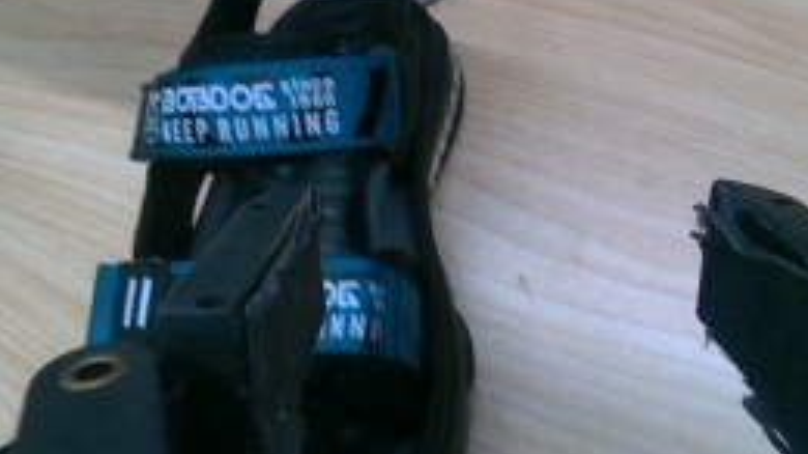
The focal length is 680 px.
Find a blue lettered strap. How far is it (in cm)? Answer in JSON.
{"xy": [290, 107], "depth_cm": 13.7}
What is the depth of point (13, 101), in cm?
27.6
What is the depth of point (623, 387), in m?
0.179
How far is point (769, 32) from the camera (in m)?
0.246
